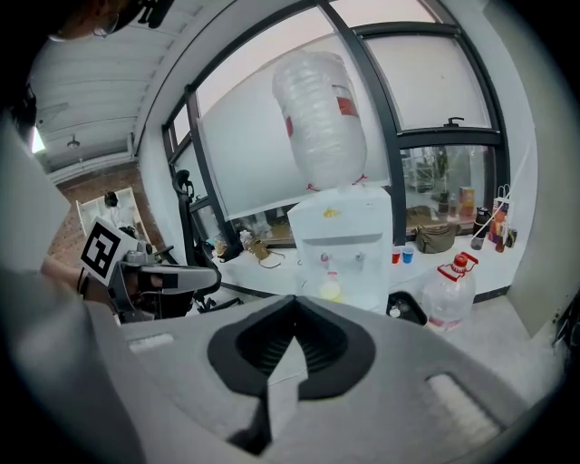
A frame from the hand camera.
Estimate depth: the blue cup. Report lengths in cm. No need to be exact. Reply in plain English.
63 cm from the camera.
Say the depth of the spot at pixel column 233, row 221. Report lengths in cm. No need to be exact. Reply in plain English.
Roughly 159 cm.
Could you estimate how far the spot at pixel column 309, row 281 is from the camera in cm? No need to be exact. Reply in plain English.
51 cm from the camera.
